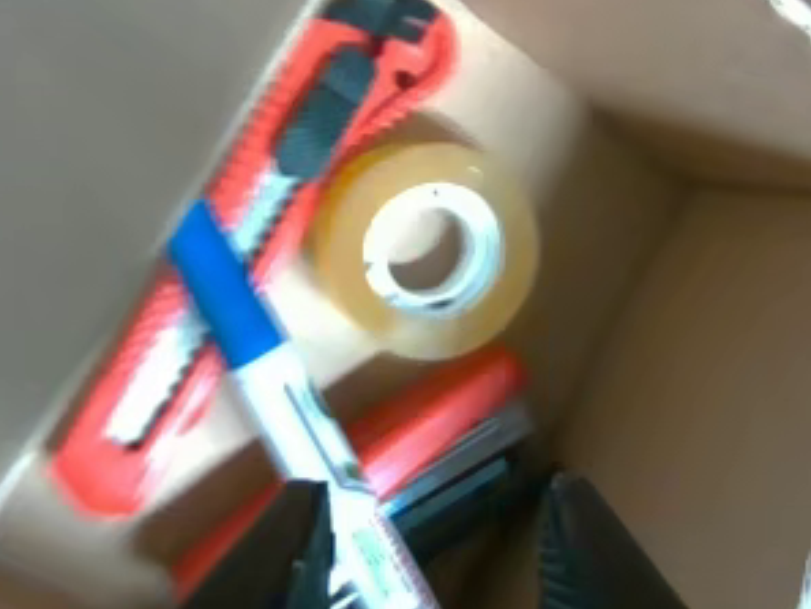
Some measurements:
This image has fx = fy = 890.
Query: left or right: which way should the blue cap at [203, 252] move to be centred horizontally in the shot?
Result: right
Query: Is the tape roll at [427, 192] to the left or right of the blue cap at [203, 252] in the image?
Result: right
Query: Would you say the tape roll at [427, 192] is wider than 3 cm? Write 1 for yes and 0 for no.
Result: 1
